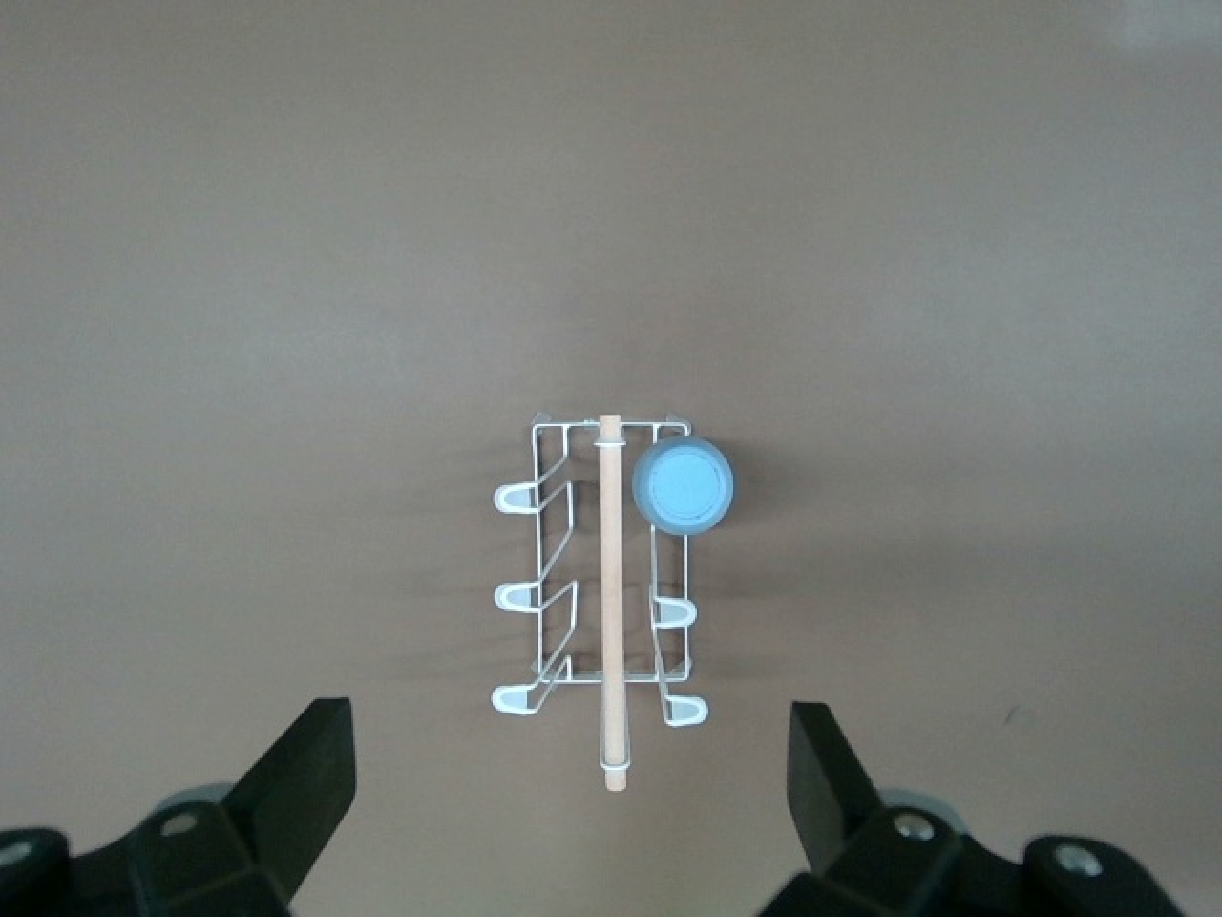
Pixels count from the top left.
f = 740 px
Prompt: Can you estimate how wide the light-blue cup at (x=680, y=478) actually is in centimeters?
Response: 6.5 centimetres.

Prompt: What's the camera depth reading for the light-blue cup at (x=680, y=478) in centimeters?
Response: 48.3 centimetres.

